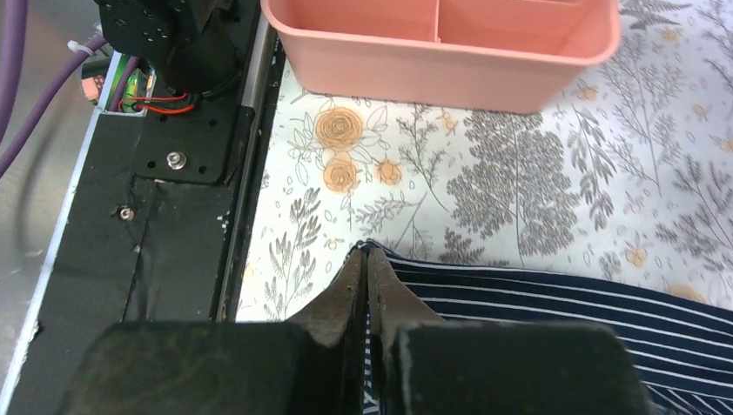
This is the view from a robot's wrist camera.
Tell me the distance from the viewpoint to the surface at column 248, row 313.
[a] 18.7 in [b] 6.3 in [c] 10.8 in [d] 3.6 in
c
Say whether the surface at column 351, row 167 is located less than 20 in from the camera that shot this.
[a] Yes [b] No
a
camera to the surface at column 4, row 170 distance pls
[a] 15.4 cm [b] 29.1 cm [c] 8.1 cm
b
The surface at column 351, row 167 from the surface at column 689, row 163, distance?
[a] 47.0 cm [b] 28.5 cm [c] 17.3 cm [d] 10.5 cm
b
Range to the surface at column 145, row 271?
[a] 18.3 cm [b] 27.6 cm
b
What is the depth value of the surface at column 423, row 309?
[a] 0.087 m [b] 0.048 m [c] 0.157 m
a
